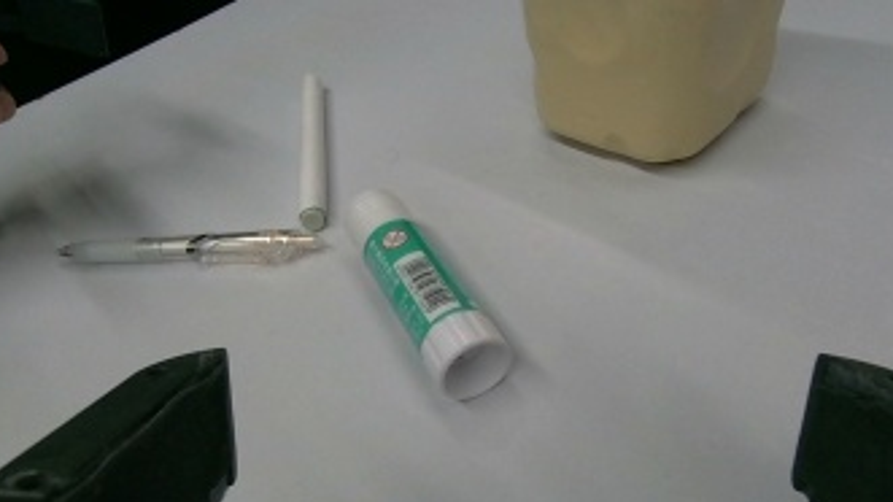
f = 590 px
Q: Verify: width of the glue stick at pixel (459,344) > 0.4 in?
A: yes
